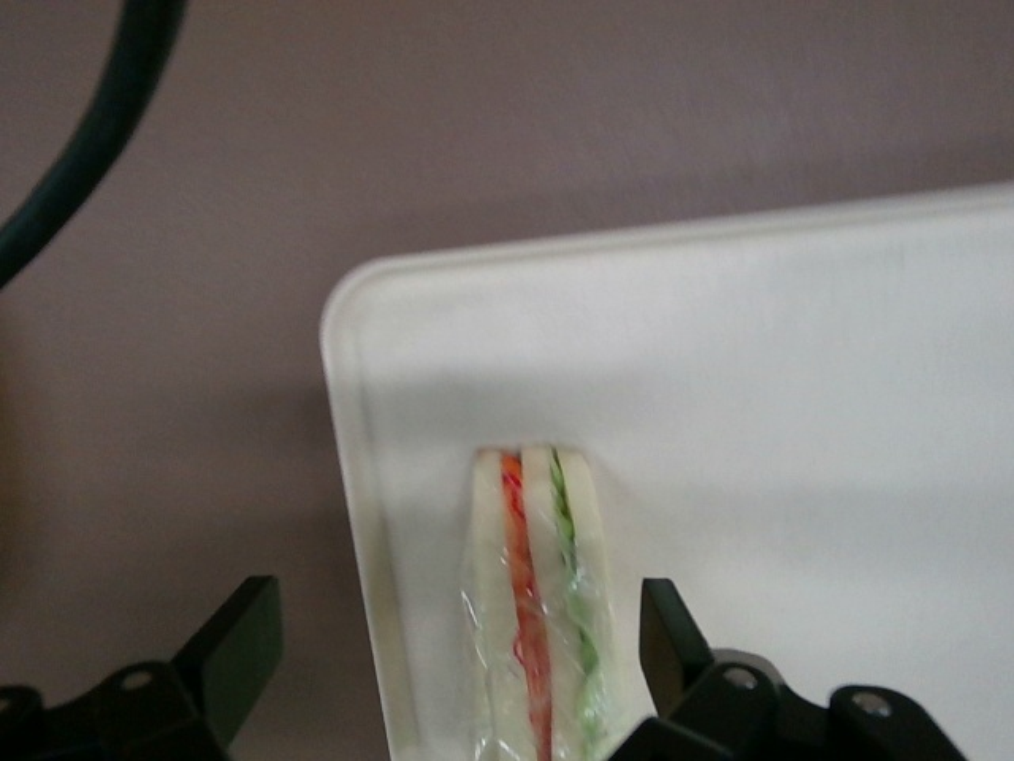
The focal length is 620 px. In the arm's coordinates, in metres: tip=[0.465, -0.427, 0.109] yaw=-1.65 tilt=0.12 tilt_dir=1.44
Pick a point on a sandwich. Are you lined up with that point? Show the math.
Sandwich: at (539, 627)
Where the gripper would land: (508, 478)
Offset right in the image ≈ 0.015 m
Offset up in the image ≈ -0.051 m
Image right, in the arm's axes = (cos(yaw), sin(yaw)) = (cos(-1.65), sin(-1.65)) = (-0.079, -0.997)
Image up, in the arm's axes = (-sin(yaw), cos(yaw)) = (0.997, -0.079)
Move = offset right · image right + offset up · image up = 0.015 · (-0.079, -0.997) + (-0.051) · (0.997, -0.079) = (-0.052, -0.011) m
New position = tip + move = (0.465, -0.427) + (-0.052, -0.011) = (0.413, -0.438) m
Length of the move = √((-0.052)² + (-0.011)²) = 0.053 m
Lined up (within 0.02 m)? 0.053 ≥ 0.02, so no
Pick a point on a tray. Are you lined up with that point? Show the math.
Tray: at (824, 381)
Where the gripper would land: (508, 478)
Offset right in the image ≈ 0.128 m
Offset up in the image ≈ 0.039 m
Image right, in the arm's axes = (cos(yaw), sin(yaw)) = (cos(-1.65), sin(-1.65)) = (-0.079, -0.997)
Image up, in the arm's axes = (-sin(yaw), cos(yaw)) = (0.997, -0.079)
Move = offset right · image right + offset up · image up = 0.128 · (-0.079, -0.997) + 0.039 · (0.997, -0.079) = (0.029, -0.131) m
New position = tip + move = (0.465, -0.427) + (0.029, -0.131) = (0.494, -0.558) m
Length of the move = √(0.029² + (-0.131)²) = 0.134 m
Lined up (within 0.02 m)? 0.134 ≥ 0.02, so no
